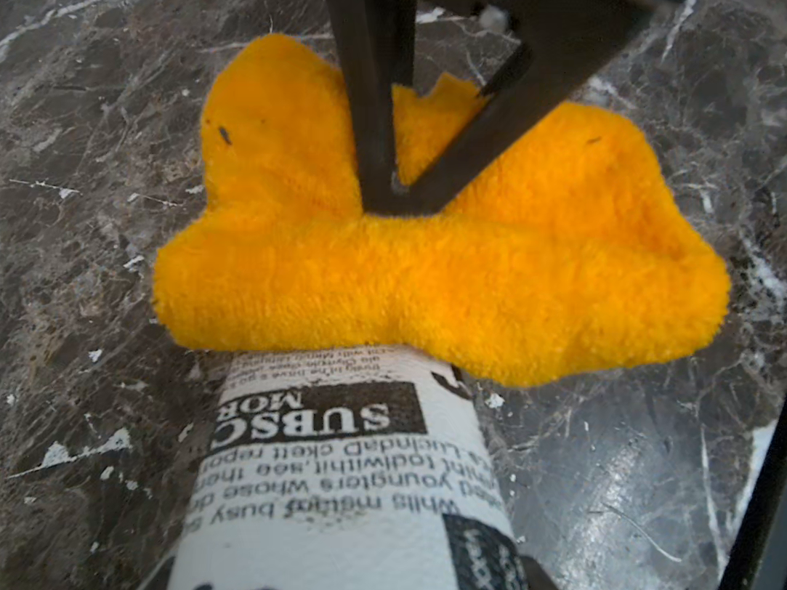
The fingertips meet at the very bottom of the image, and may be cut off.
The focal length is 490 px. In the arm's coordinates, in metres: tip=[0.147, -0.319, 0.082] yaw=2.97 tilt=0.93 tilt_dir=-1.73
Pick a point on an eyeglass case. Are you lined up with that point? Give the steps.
Eyeglass case: pixel (336, 478)
Where the gripper would land, going straight down: (348, 584)
Error right in the picture ≈ -0.002 m
Error up in the picture ≈ 0.015 m
Picture right, in the arm's axes = (cos(yaw), sin(yaw)) = (cos(2.97), sin(2.97)) = (-0.985, 0.171)
Picture up, in the arm's axes = (-sin(yaw), cos(yaw)) = (-0.171, -0.985)
Move = error right * picture right + error up * picture up = -0.002 * (-0.985, 0.171) + 0.015 * (-0.171, -0.985) = (-0.001, -0.015) m
Target = tip + move = (0.147, -0.319) + (-0.001, -0.015) = (0.146, -0.334) m
Length of the move = sqrt((-0.001)^2 + (-0.015)^2) = 0.015 m
Lined up (within 0.02 m)? 0.015 < 0.02, so yes
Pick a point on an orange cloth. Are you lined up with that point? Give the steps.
Orange cloth: pixel (449, 282)
Where the gripper would land, going straight down: (348, 584)
Error right in the picture ≈ 0.023 m
Error up in the picture ≈ 0.056 m
Picture right, in the arm's axes = (cos(yaw), sin(yaw)) = (cos(2.97), sin(2.97)) = (-0.985, 0.171)
Picture up, in the arm's axes = (-sin(yaw), cos(yaw)) = (-0.171, -0.985)
Move = error right * picture right + error up * picture up = 0.023 * (-0.985, 0.171) + 0.056 * (-0.171, -0.985) = (-0.032, -0.051) m
Target = tip + move = (0.147, -0.319) + (-0.032, -0.051) = (0.115, -0.370) m
Length of the move = sqrt((-0.032)^2 + (-0.051)^2) = 0.060 m
Lined up (within 0.02 m)? 0.060 >= 0.02, so no
